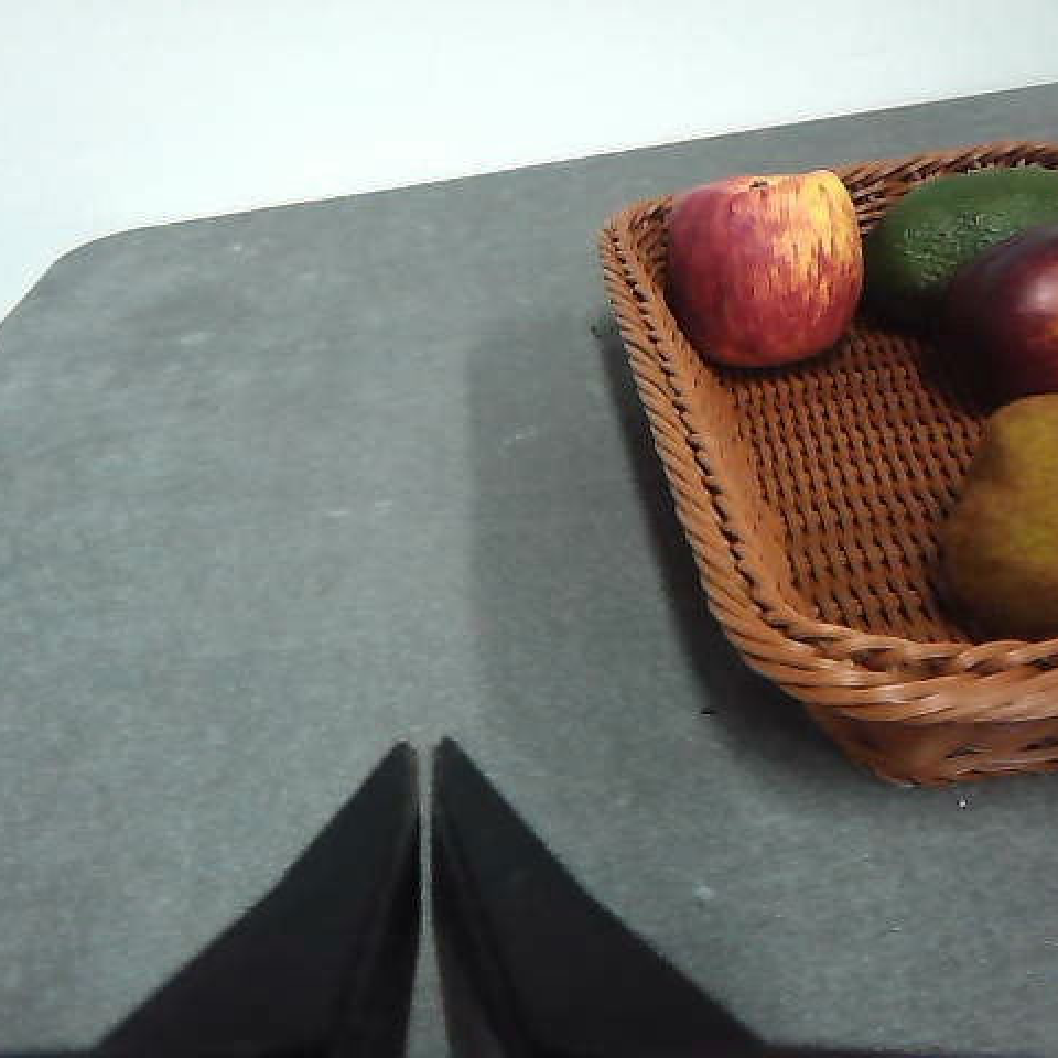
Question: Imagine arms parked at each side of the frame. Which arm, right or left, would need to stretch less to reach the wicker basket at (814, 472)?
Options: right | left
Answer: right

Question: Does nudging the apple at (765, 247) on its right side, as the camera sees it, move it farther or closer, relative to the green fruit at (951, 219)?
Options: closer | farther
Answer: farther

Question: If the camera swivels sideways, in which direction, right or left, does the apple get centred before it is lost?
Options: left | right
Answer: right

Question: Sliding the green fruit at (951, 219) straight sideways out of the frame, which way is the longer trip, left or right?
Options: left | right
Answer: left

